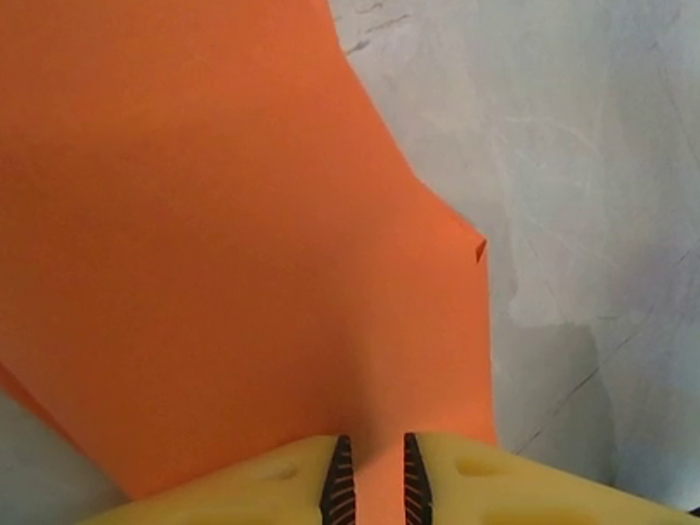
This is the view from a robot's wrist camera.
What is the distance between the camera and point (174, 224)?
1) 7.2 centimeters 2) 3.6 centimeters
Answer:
1
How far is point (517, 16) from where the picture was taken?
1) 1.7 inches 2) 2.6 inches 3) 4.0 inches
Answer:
3
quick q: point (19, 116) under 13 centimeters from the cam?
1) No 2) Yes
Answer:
2
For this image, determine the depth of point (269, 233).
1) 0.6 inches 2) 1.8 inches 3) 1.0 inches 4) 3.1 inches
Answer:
4
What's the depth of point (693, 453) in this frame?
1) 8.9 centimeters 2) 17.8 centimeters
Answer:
2
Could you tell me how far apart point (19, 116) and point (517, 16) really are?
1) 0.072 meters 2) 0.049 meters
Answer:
1
